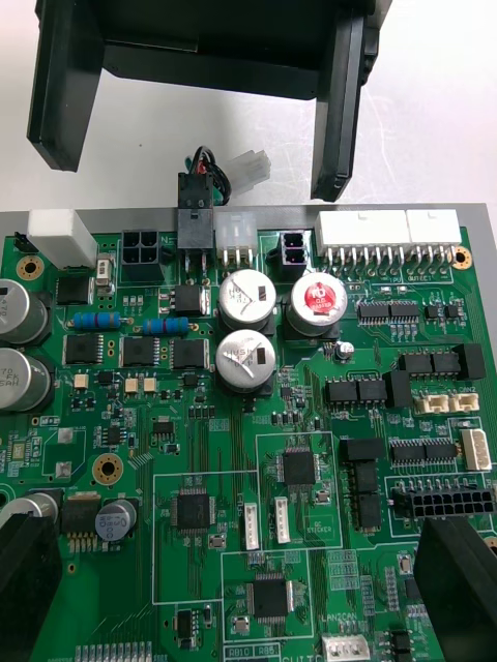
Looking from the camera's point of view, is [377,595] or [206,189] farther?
[206,189]

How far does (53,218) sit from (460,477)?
0.147m

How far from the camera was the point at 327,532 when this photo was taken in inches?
4.80

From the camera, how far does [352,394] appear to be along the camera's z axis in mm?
129

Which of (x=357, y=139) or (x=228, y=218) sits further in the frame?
(x=357, y=139)

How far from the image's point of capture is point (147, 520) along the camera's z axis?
121 mm

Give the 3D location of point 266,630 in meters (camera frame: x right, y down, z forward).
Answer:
(0.007, 0.085, 0.115)

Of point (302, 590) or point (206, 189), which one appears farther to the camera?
point (206, 189)

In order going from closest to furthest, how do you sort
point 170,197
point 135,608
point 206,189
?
point 135,608
point 206,189
point 170,197

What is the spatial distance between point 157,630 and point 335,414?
81 millimetres

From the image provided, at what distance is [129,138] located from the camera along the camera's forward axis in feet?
1.093

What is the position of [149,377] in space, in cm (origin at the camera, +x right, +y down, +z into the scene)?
(-3.0, 1.4, 13.2)

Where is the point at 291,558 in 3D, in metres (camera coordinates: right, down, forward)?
(0.014, 0.067, 0.120)

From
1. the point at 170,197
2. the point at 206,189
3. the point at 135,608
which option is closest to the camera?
the point at 135,608

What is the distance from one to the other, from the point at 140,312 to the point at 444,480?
4.40 inches

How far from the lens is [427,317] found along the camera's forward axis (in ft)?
0.462

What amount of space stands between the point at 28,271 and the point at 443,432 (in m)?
0.150

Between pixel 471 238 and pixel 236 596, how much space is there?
146 mm

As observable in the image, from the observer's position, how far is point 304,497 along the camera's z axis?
0.124m

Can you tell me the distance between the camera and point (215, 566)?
0.389 ft

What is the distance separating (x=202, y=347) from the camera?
0.133m

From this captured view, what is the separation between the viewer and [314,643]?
115 mm
